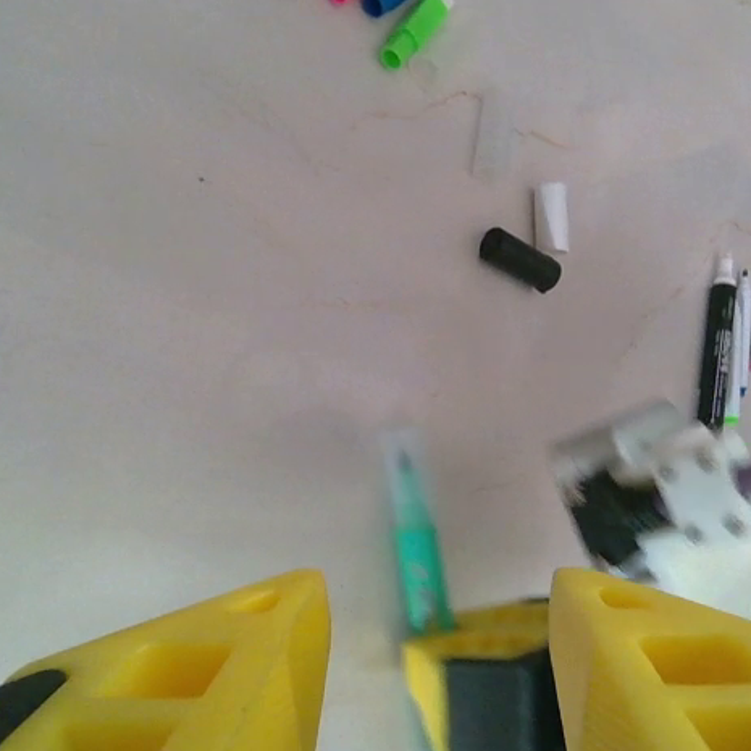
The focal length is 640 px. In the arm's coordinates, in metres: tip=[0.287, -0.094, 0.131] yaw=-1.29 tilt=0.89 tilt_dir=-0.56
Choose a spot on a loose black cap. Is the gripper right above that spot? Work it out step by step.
Loose black cap: at (522, 260)
Where the gripper would land: (163, 520)
Offset right in the image ~ 0.140 m
Offset up in the image ~ 0.095 m
Image right, in the arm's axes = (cos(yaw), sin(yaw)) = (cos(-1.29), sin(-1.29)) = (0.277, -0.961)
Image up, in the arm's axes = (-sin(yaw), cos(yaw)) = (0.961, 0.277)
Move = offset right * image right + offset up * image up = 0.140 * (0.277, -0.961) + 0.095 * (0.961, 0.277) = (0.130, -0.108) m
Goal = tip + move = (0.287, -0.094) + (0.130, -0.108) = (0.417, -0.202) m
Length of the move = sqrt(0.130**2 + (-0.108)**2) = 0.169 m
Lined up (within 0.02 m)? 0.169 >= 0.02, so no
